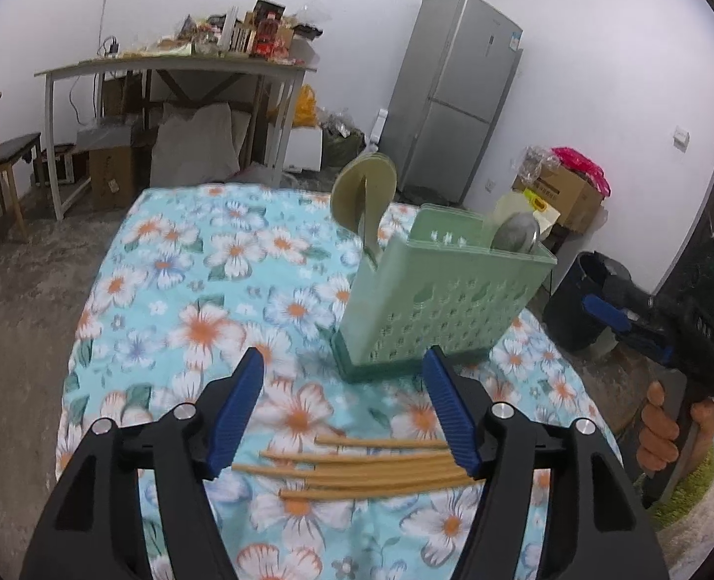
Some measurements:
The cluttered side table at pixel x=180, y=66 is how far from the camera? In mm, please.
723
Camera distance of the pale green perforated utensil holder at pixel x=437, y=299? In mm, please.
221
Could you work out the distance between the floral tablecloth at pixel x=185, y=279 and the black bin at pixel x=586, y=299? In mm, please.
394
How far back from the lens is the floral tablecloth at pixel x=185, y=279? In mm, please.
266
